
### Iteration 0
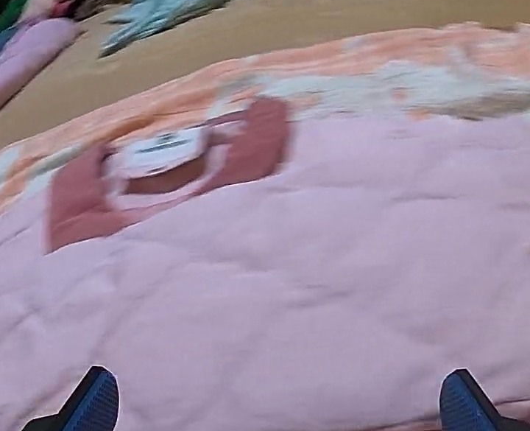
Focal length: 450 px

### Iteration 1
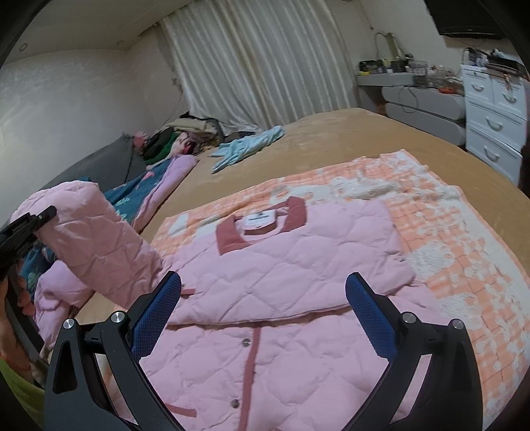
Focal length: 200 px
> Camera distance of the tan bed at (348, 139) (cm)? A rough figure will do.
82 centimetres
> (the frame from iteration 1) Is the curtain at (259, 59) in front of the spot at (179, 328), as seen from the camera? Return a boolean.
false
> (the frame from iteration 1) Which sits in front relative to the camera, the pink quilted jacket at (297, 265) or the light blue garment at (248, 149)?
the pink quilted jacket
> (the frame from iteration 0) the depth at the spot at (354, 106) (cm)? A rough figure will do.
42 centimetres
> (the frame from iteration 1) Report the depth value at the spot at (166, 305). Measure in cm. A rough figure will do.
9 centimetres
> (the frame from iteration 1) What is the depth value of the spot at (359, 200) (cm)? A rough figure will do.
46 centimetres
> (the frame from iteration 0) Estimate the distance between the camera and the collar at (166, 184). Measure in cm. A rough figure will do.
38 centimetres
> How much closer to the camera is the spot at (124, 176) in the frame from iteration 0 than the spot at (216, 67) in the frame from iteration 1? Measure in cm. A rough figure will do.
167 centimetres
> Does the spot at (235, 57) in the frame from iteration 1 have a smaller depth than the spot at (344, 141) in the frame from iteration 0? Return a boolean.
false
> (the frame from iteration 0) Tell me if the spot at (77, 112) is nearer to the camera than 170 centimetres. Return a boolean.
true
